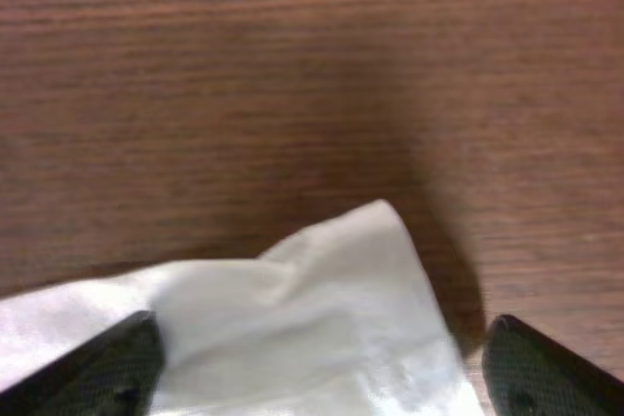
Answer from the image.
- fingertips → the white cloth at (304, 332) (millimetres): 7
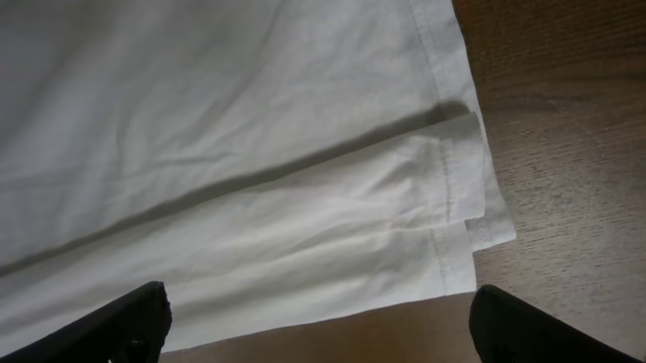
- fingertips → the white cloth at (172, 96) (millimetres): 159
